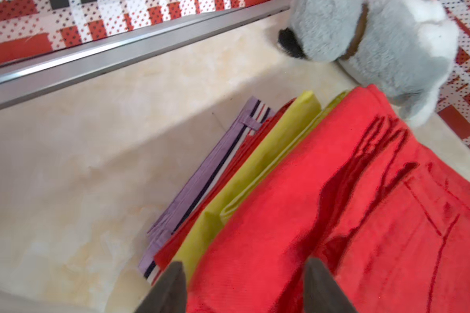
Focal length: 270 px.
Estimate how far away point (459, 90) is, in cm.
49.8
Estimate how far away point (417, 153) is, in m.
0.245
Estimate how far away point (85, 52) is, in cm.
32.5
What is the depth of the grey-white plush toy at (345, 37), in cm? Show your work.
Actual size ≈ 22.5 cm
Edges: (289, 19), (450, 72)
Size in the image = √((450 − 289)² + (72 − 19)²) = 169 px
Depth = focal length × actual size ÷ size in the image = 270 × 22.5 ÷ 169 = 35.9 cm
